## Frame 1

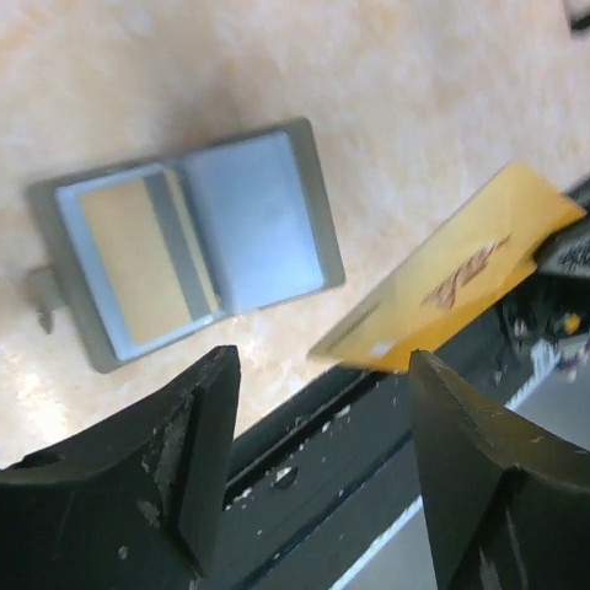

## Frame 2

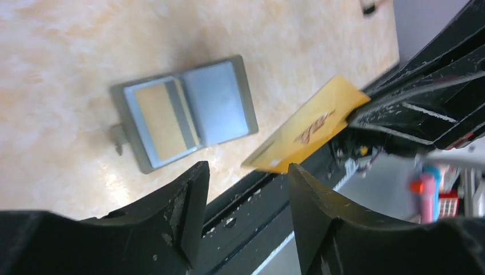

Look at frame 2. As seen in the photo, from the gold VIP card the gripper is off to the left.
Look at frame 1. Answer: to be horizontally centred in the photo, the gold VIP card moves left.
